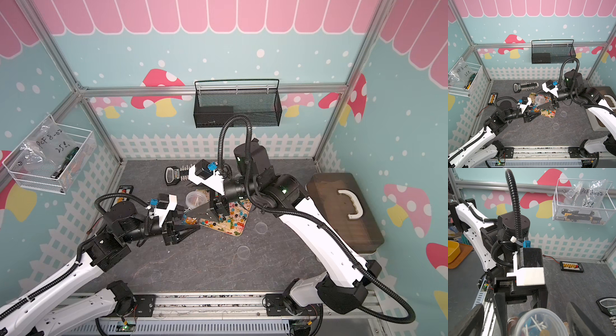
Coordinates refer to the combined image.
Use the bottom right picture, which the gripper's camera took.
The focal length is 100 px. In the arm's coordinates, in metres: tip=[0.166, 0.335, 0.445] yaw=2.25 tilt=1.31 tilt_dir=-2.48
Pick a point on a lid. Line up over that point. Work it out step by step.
Lid: at (541, 327)
Spot straight below the gripper: (523, 319)
Error right in the picture ≈ 0.021 m
Error up in the picture ≈ -0.004 m
Picture right, in the arm's axes = (cos(yaw), sin(yaw)) = (cos(2.25), sin(2.25)) = (-0.628, 0.778)
Picture up, in the arm's axes = (-sin(yaw), cos(yaw)) = (-0.778, -0.628)
Move = error right × picture right + error up × picture up = 0.021 × (-0.628, 0.778) + (-0.004) × (-0.778, -0.628) = (-0.010, 0.019) m
New position = tip + move = (0.166, 0.335) + (-0.010, 0.019) = (0.156, 0.354) m
Distance to move = √((-0.010)² + 0.019²) = 0.021 m
Lined up before the move (within 0.02 m)? 0.021 ≥ 0.02, so no
